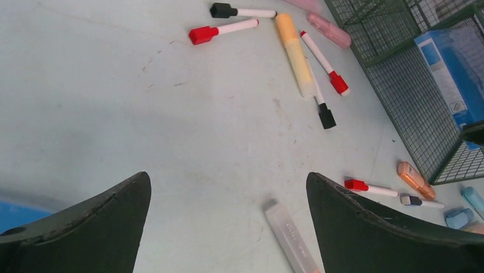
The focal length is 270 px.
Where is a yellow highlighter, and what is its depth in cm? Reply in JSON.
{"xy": [287, 30], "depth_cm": 35.5}
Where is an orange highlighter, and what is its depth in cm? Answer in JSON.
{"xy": [278, 216], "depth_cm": 26.7}
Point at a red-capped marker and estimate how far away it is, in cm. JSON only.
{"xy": [201, 35], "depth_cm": 28.6}
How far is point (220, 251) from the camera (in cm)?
23.9
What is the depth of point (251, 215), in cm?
26.5
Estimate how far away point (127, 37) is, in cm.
25.4
